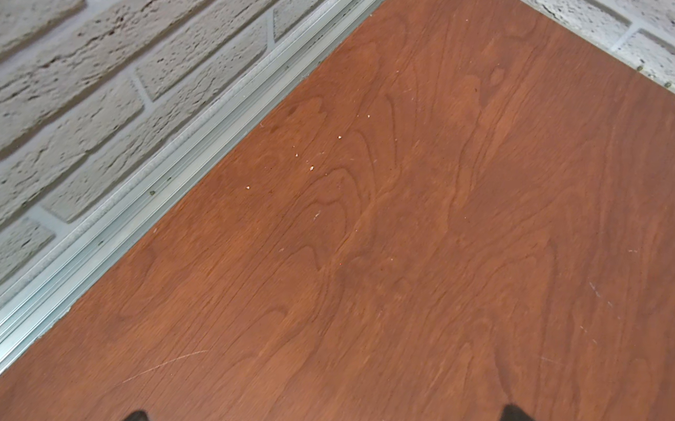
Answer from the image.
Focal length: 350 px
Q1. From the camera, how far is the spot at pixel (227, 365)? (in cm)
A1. 24.2 centimetres

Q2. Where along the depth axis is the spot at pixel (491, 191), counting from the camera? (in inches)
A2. 12.5 inches

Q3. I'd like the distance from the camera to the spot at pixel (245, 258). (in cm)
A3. 27.1 centimetres

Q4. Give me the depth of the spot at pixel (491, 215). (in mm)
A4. 309 millimetres

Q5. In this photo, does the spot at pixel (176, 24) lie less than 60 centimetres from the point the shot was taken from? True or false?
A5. true

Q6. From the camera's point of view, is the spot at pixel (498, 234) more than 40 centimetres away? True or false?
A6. false

